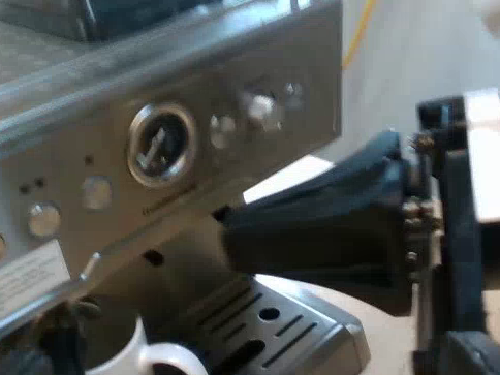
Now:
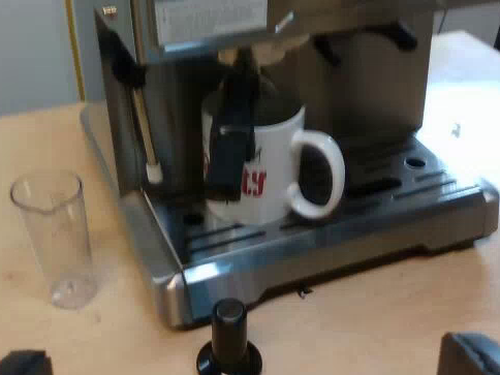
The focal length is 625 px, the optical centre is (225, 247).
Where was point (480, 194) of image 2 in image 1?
[344, 330]
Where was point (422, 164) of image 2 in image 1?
[276, 314]
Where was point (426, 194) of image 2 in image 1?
[293, 350]
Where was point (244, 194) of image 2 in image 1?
out of view
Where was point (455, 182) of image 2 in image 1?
[315, 325]
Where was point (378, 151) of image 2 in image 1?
[228, 311]
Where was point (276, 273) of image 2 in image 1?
out of view
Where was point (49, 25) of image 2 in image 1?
out of view
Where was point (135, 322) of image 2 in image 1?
out of view
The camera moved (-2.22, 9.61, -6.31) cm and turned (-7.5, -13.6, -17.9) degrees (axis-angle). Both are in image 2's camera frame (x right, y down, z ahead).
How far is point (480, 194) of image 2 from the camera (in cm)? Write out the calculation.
In image 1: (344, 330)
Lens distortion: small
Corrected for the turn = (344, 330) rotated by (7.5, 13.6, 17.9) degrees = (482, 310)
Shift in y = 310 - 194 = 116 px
Pixels from centre = 310 - 247 = 63 px
Depth = (focal length * move down - pixels from centre * move ahead) / shift = (625 * 9.61 - 63 * (-6.31)) / 116 = (6006.25 - (-397.53)) / 116 = 6403.78 / 116 = 55.2 cm
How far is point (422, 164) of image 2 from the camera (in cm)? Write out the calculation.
In image 1: (276, 314)
Lens distortion: small
Corrected for the turn = (276, 314) rotated by (7.5, 13.6, 17.9) degrees = (416, 271)
Shift in y = 271 - 164 = 107 px
Pixels from centre = 271 - 247 = 24 px
Depth = (focal length * move down - pixels from centre * move ahead) / shift = (625 * 9.61 - 24 * (-6.31)) / 107 = (6006.25 - (-151.44)) / 107 = 6157.69 / 107 = 57.5 cm
